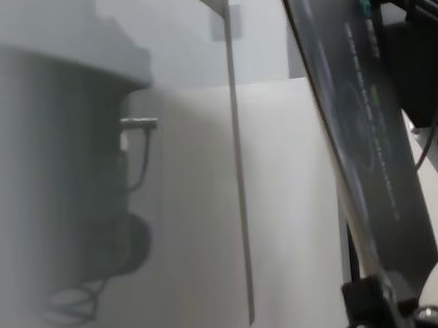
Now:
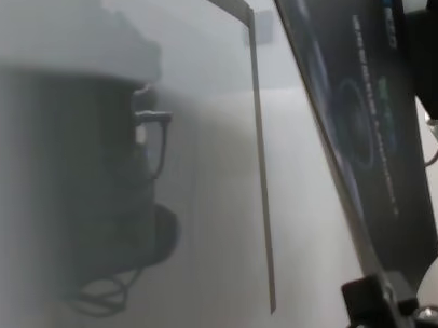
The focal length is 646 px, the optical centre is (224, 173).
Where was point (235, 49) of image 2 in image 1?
[210, 40]
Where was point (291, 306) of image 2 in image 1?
[269, 317]
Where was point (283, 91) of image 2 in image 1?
[254, 86]
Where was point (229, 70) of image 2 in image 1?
[204, 63]
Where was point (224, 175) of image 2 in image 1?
[201, 177]
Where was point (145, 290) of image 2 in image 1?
[116, 311]
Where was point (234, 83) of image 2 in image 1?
[210, 77]
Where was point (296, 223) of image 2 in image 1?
[273, 228]
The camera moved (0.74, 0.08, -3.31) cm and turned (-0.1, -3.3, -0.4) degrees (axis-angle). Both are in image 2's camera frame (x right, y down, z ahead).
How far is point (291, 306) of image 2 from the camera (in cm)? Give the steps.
Same point in image 1: (269, 317)
Lens distortion: small
With the camera's turn undone = (269, 317) rotated by (0.1, 3.3, 0.4) degrees = (306, 317)
Shift in x = 306 - 291 = 15 px
Pixels from centre = 306 - 224 = 82 px
Depth = (focal length · move right - pixels from centre · move ahead) / shift = (646 · 0.74 - 82 · (-3.31)) / 15 = (478.04 - (-271.42)) / 15 = 749.46 / 15 = 50.0 cm
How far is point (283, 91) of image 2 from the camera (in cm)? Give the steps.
Same point in image 1: (254, 86)
Lens distortion: small
With the camera's turn undone = (254, 86) rotated by (0.1, 3.3, 0.4) degrees = (292, 85)
Shift in x = 292 - 283 = 9 px, too small to triangulate
Estimated depth ≈ 51.2 cm
